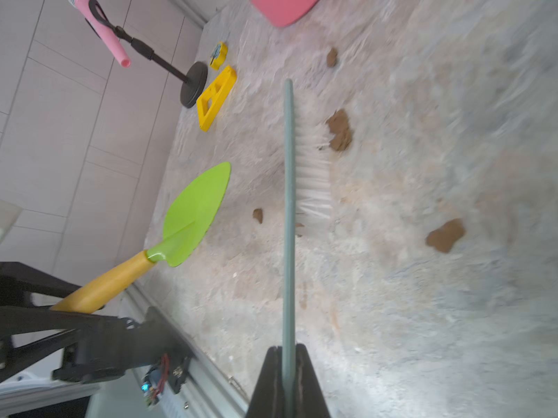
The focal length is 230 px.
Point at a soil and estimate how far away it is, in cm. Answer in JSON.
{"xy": [339, 133], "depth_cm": 28.9}
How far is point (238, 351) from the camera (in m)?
0.336
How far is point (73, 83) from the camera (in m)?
0.551
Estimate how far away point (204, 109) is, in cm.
54.9
